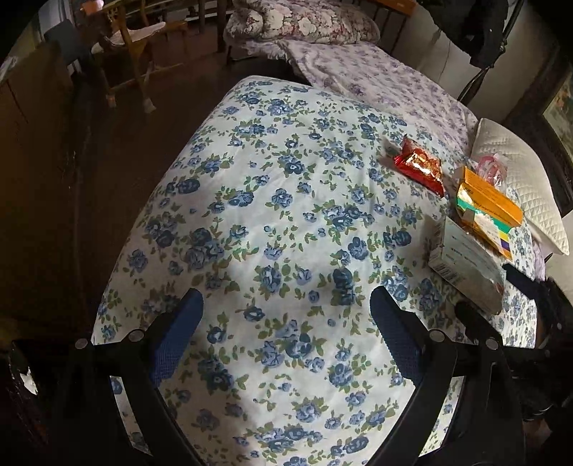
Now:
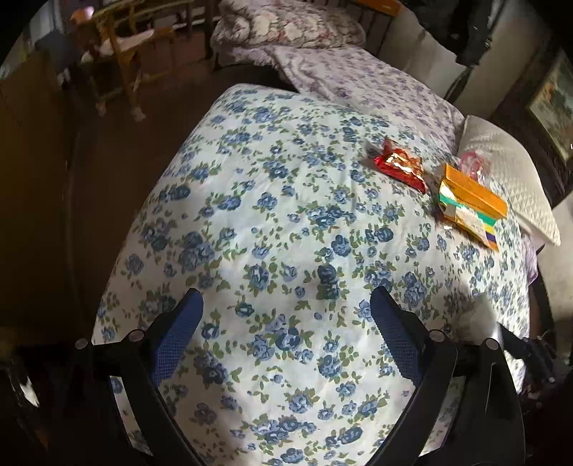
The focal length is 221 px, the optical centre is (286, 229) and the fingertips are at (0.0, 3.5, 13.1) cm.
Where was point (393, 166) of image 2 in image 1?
[412, 167]
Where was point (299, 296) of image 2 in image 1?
[312, 301]
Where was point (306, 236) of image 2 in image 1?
[321, 236]
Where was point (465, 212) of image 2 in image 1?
[481, 218]
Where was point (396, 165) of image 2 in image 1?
[415, 165]
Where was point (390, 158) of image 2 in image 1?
[409, 158]
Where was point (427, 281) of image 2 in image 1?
[442, 288]
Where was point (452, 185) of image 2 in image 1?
[470, 189]
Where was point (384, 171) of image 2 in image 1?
[403, 171]
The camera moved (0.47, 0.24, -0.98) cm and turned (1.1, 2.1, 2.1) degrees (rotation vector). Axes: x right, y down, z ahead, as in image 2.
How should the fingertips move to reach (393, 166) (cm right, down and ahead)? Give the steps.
Same point in image 1: (412, 167)
Lens distortion: too large to triangulate
Depth ≈ 18.4 cm
Right of the camera ≈ 10.0 cm
Down from the camera ≈ -5.9 cm
From the fingertips = (right, down, depth) - fingertips = (10.0, -5.9, 18.4) - (0.0, 3.5, 13.1) = (10.0, -9.4, 5.3) cm
If I closed now, would that point be between the fingertips? no
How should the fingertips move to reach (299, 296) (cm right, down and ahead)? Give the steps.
Same point in image 1: (312, 301)
Lens distortion: small
With the camera's turn undone = (312, 301) rotated by (-1.1, -2.1, -2.1) degrees = (307, 305)
Parallax in y = 305 - 296 = 9 px, too small to triangulate
Depth ≈ 13.8 cm
Right of the camera = (x - centre x) · depth / focal length = (299 - 286) · 13.8 / 221 = 0.8 cm
Down from the camera = (y - centre y) · depth / focal length = (296 - 229) · 13.8 / 221 = 4.2 cm
From the fingertips = (right, down, depth) - fingertips = (0.8, 4.2, 13.8) - (0.0, 3.5, 13.1) = (0.8, 0.7, 0.7) cm
If I closed now, would that point be between the fingertips? maybe
